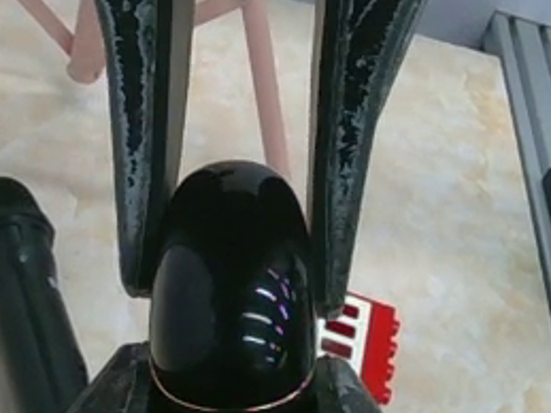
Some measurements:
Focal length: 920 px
### Between the spot at pixel x=260, y=13 and the charging case located at x=230, y=341, which is further from where the shot was taken? Use a full sentence.
Comparing the charging case located at x=230, y=341 with the spot at pixel x=260, y=13, the object at greater depth is the spot at pixel x=260, y=13.

### Between the spot at pixel x=447, y=184 and the spot at pixel x=349, y=22, which is further from where the shot was taken? Use a full sentence.
Comparing the spot at pixel x=349, y=22 with the spot at pixel x=447, y=184, the object at greater depth is the spot at pixel x=447, y=184.

### For this image, determine the depth of the spot at pixel x=230, y=401. Tell me briefly.
The depth of the spot at pixel x=230, y=401 is 0.115 m.

